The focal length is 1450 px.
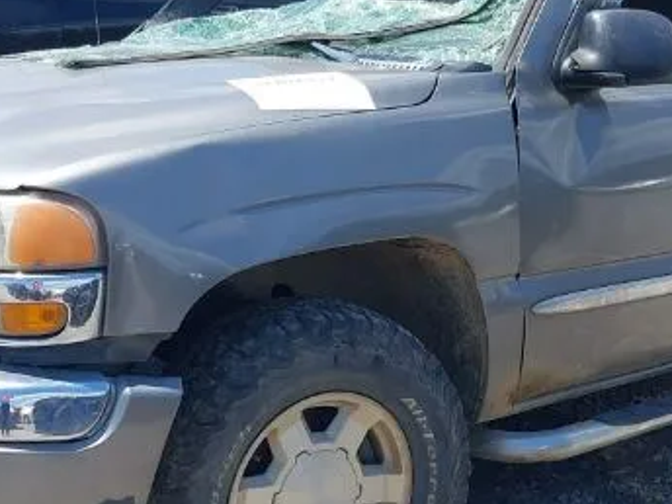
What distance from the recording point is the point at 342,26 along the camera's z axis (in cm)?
419

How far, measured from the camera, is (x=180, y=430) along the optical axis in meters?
3.09

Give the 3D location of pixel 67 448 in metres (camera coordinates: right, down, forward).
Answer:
(-0.53, 0.39, 2.91)

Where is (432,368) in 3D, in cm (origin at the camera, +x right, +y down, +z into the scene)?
(23, 28, 345)

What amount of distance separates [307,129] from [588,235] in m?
0.91

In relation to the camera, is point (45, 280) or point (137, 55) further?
point (137, 55)

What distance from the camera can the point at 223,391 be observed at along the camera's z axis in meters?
3.09

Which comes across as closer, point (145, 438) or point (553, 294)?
point (145, 438)

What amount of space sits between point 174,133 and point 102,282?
39cm

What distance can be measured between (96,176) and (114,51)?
1.31 m

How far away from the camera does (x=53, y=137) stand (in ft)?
10.3

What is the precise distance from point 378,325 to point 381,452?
320 mm

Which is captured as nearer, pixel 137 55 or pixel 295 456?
pixel 295 456

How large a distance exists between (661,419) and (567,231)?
689mm

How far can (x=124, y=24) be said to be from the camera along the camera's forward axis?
829cm

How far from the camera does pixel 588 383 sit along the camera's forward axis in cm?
402

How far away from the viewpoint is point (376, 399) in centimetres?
334

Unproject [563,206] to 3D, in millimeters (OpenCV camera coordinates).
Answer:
(585, -118, 3715)

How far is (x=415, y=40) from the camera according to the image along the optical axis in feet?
12.9

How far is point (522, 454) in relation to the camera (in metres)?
3.71

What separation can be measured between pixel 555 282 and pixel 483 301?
0.83 feet
